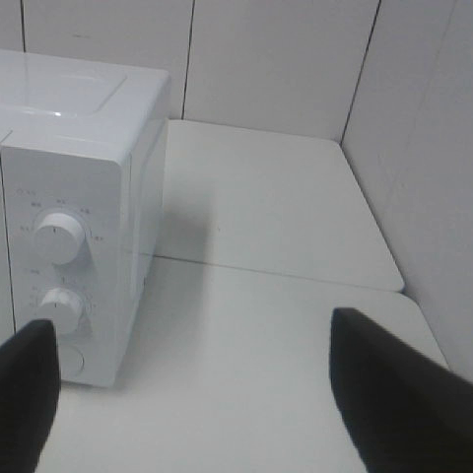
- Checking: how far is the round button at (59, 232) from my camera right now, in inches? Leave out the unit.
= 14.4
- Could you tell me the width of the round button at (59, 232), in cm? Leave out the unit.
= 3.7
